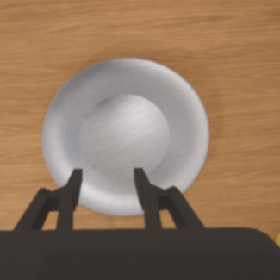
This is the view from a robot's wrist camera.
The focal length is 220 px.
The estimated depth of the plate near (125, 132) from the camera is 282 mm.
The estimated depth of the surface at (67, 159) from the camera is 275 mm.
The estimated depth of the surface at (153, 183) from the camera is 309 mm.
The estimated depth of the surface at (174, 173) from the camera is 305 mm.
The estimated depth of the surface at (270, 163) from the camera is 337 mm.
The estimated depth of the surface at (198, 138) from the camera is 288 mm.
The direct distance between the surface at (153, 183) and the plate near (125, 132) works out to 80 mm.
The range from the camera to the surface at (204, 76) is 278 mm.
